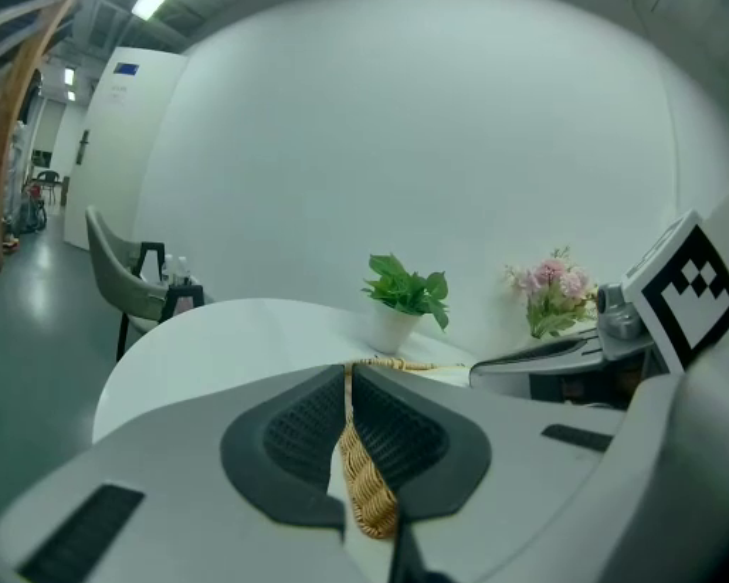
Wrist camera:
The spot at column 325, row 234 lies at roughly 66 centimeters from the camera.
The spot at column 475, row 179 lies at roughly 50 centimeters from the camera.
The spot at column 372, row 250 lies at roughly 62 centimeters from the camera.
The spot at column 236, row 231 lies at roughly 79 centimeters from the camera.
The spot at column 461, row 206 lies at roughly 52 centimeters from the camera.
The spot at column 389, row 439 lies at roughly 8 centimeters from the camera.
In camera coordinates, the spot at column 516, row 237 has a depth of 49 centimeters.
